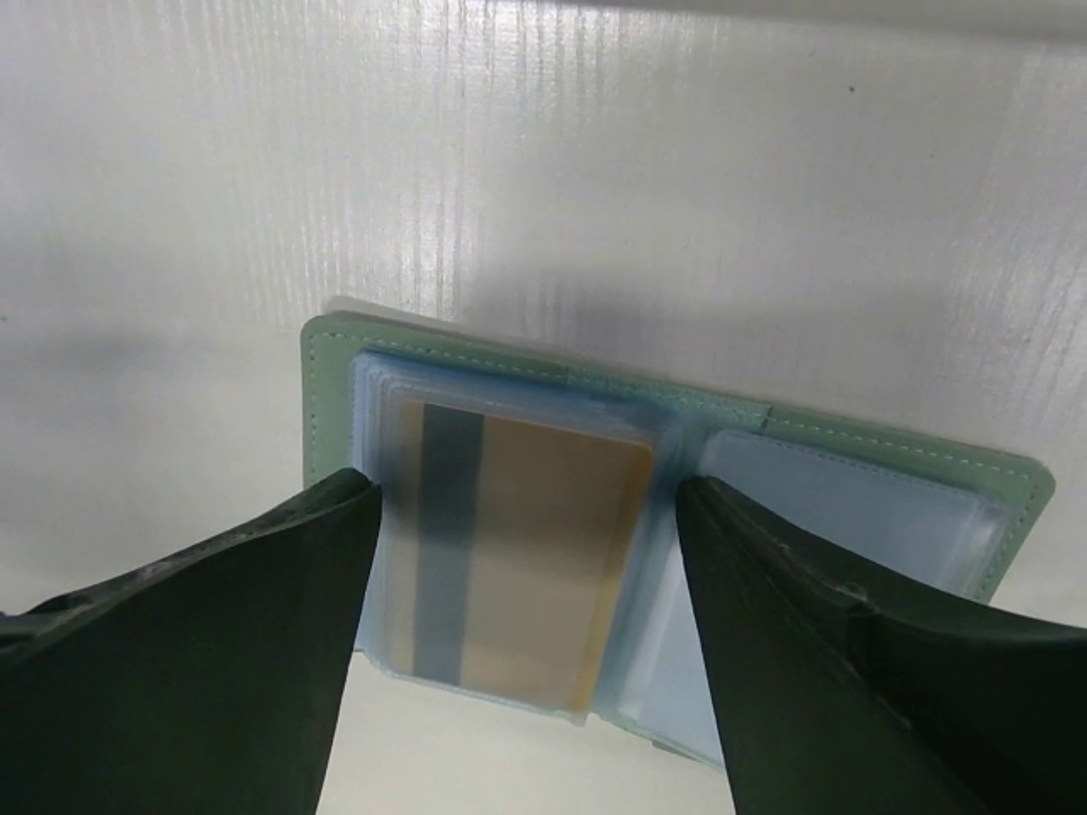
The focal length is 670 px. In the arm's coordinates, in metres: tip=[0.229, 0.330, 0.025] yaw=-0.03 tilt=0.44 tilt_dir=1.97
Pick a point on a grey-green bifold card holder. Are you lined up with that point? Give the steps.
Grey-green bifold card holder: at (530, 467)
Going straight down, the gripper lands at: (529, 485)
Gap right in the picture ≈ 0.001 m
Gap up in the picture ≈ 0.005 m
Picture right, in the arm's axes = (cos(yaw), sin(yaw)) = (cos(-0.03), sin(-0.03)) = (1.000, -0.030)
Picture up, in the arm's axes = (-sin(yaw), cos(yaw)) = (0.030, 1.000)
Move = gap right · picture right + gap up · picture up = 0.001 · (1.000, -0.030) + 0.005 · (0.030, 1.000) = (0.001, 0.005) m
New position = tip + move = (0.229, 0.330) + (0.001, 0.005) = (0.230, 0.335) m
Length of the move = √(0.001² + 0.005²) = 0.005 m
Lined up (within 0.02 m)? 0.005 < 0.02, so yes
